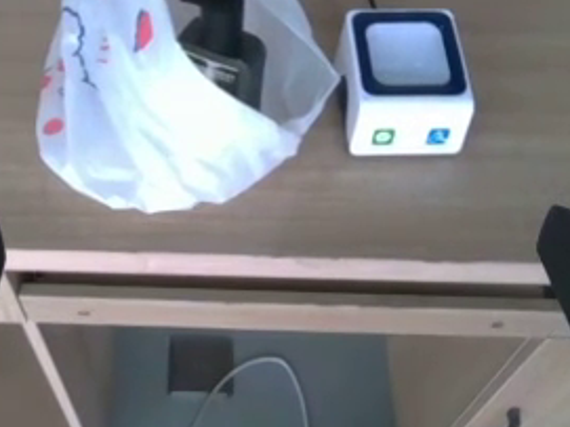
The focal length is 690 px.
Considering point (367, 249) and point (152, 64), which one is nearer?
point (152, 64)

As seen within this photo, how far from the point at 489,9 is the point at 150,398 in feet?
2.594

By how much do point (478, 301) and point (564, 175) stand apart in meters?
0.125

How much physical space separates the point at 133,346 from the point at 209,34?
0.829m

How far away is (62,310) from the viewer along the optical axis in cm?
60.2

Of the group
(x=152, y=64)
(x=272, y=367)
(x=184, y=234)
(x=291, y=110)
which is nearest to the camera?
(x=152, y=64)

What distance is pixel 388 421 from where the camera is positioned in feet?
3.862

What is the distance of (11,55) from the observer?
621 millimetres

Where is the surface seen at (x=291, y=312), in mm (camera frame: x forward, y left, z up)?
(613, -4, -88)

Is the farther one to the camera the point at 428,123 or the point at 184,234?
the point at 428,123

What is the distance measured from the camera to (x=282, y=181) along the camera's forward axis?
0.562 meters

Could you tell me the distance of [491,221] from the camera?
0.562 m

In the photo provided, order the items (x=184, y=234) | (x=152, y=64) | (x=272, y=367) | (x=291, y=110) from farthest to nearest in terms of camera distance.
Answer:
(x=272, y=367)
(x=291, y=110)
(x=184, y=234)
(x=152, y=64)

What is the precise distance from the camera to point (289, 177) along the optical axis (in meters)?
0.566

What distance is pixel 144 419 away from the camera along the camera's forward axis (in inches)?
44.36

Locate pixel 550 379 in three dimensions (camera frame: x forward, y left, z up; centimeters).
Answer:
(77.8, -28.4, -18.1)

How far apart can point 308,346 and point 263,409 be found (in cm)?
15.1

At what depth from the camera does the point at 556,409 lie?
856 mm

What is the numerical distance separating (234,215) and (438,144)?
17.7cm

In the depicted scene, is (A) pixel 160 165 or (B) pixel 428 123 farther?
(B) pixel 428 123

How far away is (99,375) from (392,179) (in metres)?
0.643

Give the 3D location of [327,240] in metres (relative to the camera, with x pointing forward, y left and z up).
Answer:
(0.530, -0.030, -0.022)

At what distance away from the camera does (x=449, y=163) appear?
1.954ft
